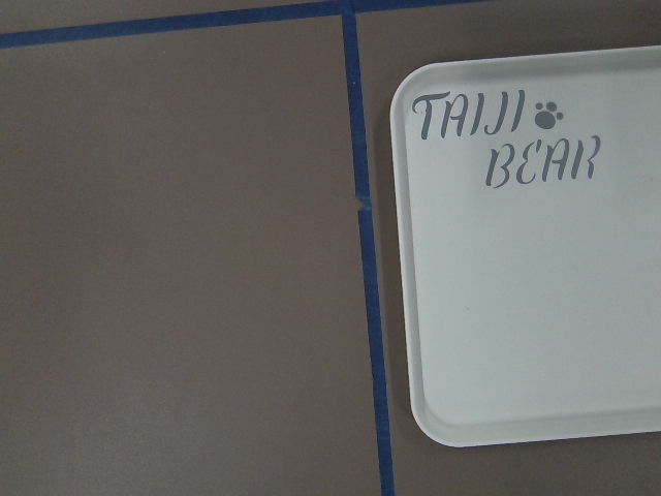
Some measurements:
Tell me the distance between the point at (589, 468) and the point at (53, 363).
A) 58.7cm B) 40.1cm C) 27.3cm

B)

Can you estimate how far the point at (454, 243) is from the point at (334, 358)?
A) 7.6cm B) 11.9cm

B)

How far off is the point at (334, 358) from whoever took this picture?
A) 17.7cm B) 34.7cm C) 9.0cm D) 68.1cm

B)

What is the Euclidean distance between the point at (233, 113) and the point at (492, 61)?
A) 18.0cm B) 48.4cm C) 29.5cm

A)

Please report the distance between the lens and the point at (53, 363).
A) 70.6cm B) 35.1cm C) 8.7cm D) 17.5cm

B)

